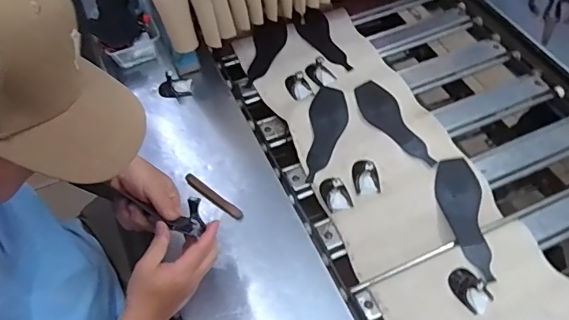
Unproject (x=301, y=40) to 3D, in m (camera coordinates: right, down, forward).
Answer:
(0.040, -0.284, 1.090)

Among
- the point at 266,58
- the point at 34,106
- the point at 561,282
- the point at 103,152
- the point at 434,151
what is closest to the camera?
the point at 34,106

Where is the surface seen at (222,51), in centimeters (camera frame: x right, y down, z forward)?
(-14.4, -25.2, 106.8)

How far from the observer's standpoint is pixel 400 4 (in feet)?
3.949

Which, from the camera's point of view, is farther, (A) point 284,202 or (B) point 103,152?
(A) point 284,202

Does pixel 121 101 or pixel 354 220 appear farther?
pixel 354 220

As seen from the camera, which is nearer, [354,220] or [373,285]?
[373,285]

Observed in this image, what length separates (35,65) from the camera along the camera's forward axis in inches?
13.22

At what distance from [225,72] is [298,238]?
0.490 meters

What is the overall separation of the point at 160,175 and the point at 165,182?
1.5 cm

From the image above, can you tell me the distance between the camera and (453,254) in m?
0.763

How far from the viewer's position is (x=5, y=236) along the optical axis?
0.563 meters

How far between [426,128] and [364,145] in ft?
0.441

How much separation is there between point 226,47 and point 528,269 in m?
0.776

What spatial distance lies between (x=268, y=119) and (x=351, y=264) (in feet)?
1.152

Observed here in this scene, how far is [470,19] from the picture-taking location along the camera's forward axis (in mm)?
1128

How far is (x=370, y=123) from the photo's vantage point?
0.938 meters

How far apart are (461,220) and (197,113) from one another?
0.560 m

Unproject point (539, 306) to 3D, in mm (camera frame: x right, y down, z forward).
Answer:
(395, 226, 710)

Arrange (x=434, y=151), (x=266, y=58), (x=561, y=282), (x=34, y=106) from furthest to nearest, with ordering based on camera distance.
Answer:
(x=266, y=58)
(x=434, y=151)
(x=561, y=282)
(x=34, y=106)

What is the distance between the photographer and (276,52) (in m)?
1.080

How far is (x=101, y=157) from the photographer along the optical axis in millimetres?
431

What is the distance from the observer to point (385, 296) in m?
0.724
